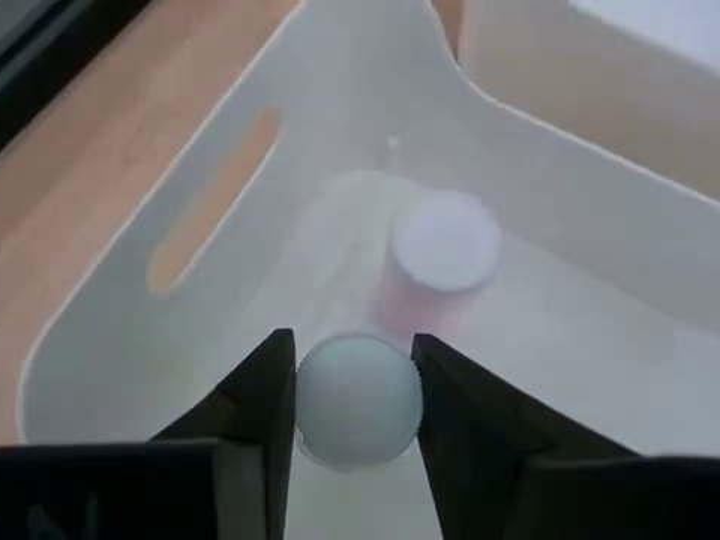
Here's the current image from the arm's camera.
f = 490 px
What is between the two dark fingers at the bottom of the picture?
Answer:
A round, pale-topped object
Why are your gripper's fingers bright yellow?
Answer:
They aren't yellow; the gripper's fingers are black.
Checking: how far is the pink bottle near (440, 258) from my camera right now?
Answer:
approx. 0.115 metres
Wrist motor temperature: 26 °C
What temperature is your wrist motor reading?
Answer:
My wrist motor is reading 26 °C.
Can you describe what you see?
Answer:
A dark two-fingered gripper holds a round pale-topped object over a white bin, with a small pink container with a white lid inside the bin, on a wood-toned surface.
